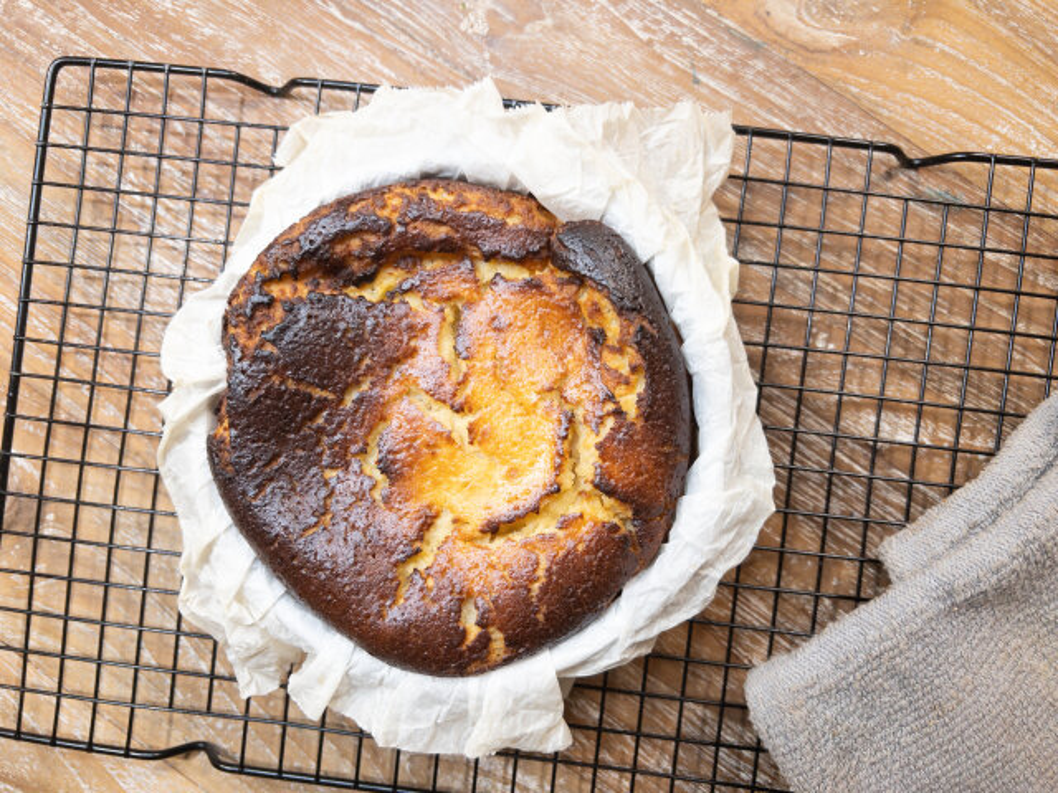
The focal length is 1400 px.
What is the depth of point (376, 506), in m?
0.502
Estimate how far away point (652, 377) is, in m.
0.487
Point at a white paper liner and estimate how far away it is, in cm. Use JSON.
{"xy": [571, 184], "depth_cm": 50.5}
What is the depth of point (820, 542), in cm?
56.2
